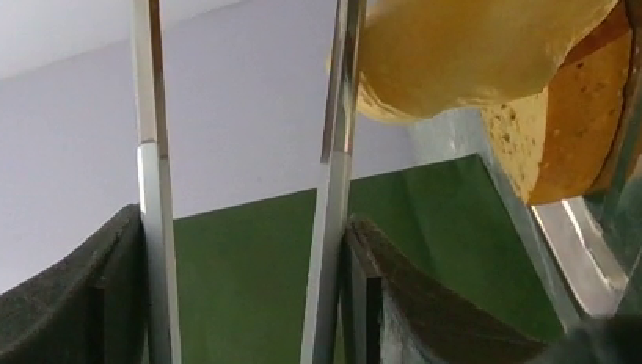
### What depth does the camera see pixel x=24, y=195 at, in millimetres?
957mm, roughly.

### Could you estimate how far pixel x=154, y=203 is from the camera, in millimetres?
The camera is 125mm from pixel x=154, y=203.

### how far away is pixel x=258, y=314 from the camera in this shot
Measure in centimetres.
Estimated at 37.5cm.

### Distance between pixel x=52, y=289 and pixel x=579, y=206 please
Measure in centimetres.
They're about 24.1cm apart.

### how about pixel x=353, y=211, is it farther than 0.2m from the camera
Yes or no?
yes

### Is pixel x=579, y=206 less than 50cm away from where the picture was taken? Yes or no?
yes

